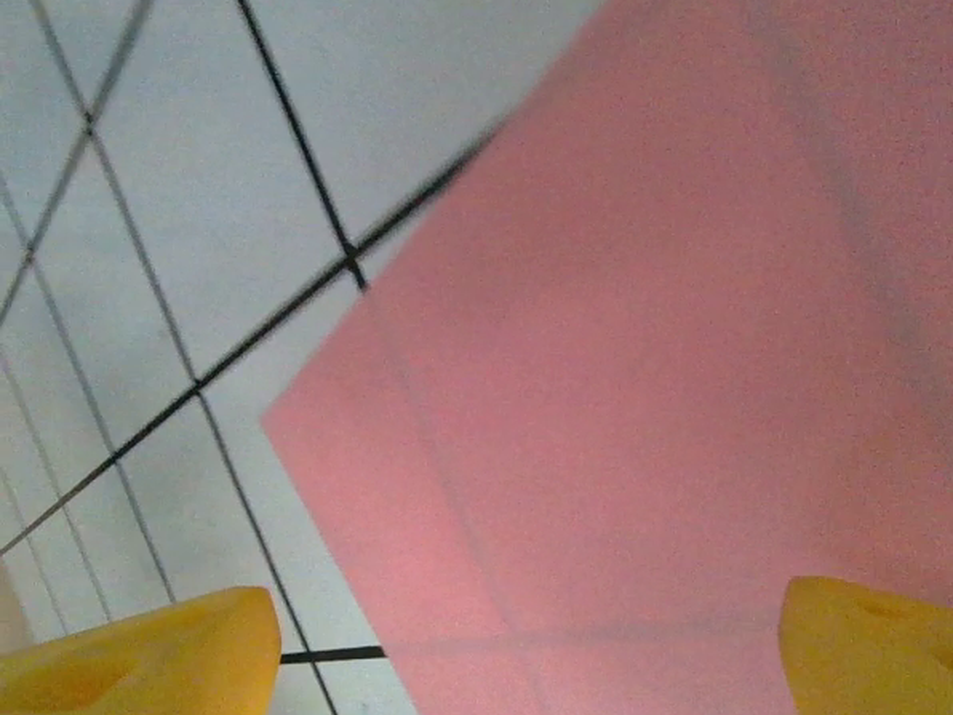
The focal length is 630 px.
How far off are the gripper fingertips from the salmon-pink paper sheet at (688, 357)?

roughly 2.0 in

